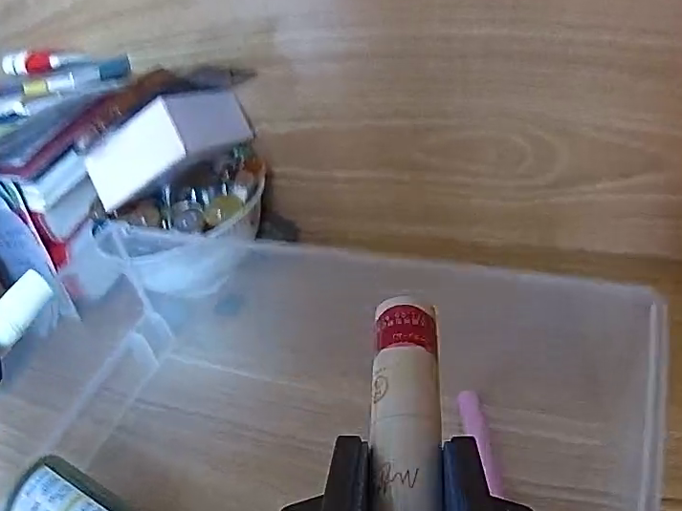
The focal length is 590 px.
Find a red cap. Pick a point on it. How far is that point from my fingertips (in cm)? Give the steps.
Where the fingertips would meet: pixel (403, 475), depth ≈ 12.9 cm
Red cap: pixel (407, 328), depth ≈ 14.0 cm
Forward = object depth - fingertip depth = 14.0 - 12.9 = 1.1 cm
Right of the fingertips ≈ 0.1 cm
Down from the fingertips ≈ -3.3 cm
Distance = √(forward² + right² + down²) = √(1.1² + 0.1² + (-3.3)²) = 3.5 cm
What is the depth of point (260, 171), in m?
0.322
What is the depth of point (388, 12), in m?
0.272
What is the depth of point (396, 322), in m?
0.142
